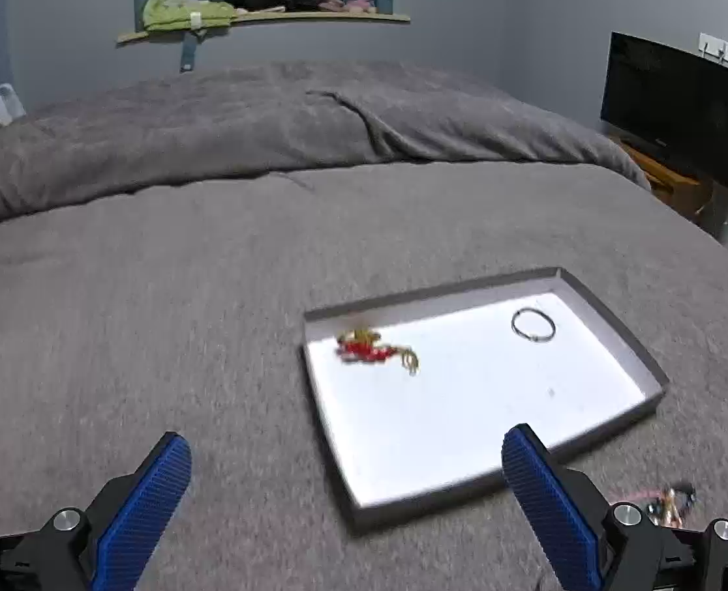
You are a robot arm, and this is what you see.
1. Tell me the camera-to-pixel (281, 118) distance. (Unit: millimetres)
approximately 717 mm
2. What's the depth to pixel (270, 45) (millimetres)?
approximately 1849 mm
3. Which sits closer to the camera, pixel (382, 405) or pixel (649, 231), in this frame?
pixel (382, 405)
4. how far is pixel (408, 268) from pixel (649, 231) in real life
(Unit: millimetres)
approximately 500 mm
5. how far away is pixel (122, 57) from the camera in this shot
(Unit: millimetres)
approximately 1560 mm
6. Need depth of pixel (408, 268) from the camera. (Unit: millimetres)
approximately 466 mm
